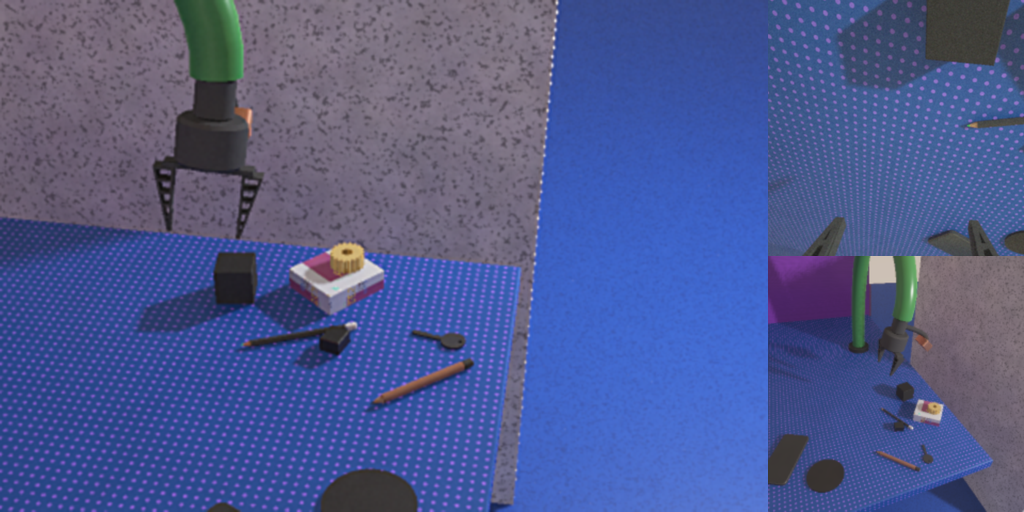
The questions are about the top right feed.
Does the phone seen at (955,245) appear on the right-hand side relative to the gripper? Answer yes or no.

yes

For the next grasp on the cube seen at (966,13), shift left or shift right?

right

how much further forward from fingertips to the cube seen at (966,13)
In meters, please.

0.060 meters

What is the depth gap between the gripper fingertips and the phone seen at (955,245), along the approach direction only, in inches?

6.6 inches

